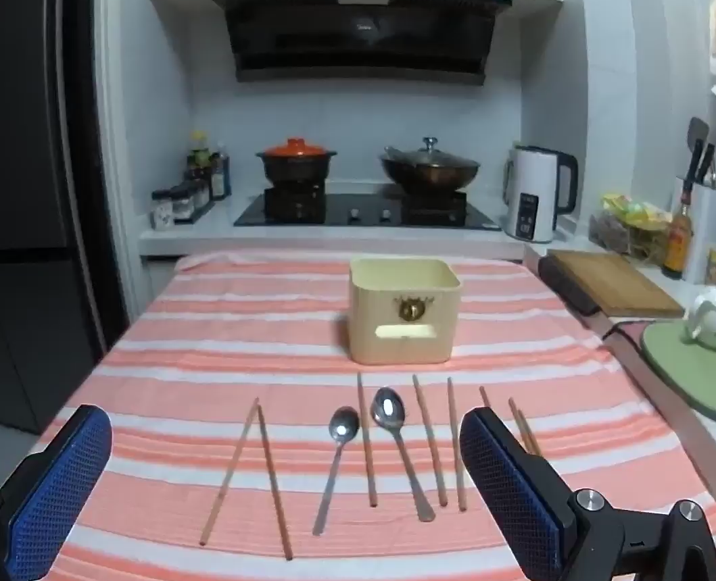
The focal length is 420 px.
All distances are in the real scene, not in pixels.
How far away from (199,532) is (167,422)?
0.18 metres

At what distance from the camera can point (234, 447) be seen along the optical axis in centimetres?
44.9

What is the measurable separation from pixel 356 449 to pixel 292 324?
1.028ft

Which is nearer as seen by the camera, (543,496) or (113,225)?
(543,496)

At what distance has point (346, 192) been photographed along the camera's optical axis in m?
1.53

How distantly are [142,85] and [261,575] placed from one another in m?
1.18

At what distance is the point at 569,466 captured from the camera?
1.411 ft

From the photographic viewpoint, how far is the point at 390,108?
4.708 feet

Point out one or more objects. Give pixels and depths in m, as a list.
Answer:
- pink-and-white striped tablecloth [220,331]: 0.690 m
- large spoon [389,408]: 0.509 m
- cream square holder [403,311]: 0.591 m
- small spoon [332,473]: 0.425 m

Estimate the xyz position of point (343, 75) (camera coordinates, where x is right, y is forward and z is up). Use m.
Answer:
(-0.028, 1.365, 0.771)

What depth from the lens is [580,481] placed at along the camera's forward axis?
406 millimetres

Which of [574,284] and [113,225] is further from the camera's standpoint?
[113,225]

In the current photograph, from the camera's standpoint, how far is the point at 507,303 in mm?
829

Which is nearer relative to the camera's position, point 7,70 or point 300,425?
point 300,425

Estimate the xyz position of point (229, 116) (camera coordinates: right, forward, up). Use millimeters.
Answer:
(-459, 1411, 655)

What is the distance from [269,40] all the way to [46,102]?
0.72 meters

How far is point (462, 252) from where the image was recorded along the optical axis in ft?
3.41

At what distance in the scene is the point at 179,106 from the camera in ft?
4.05
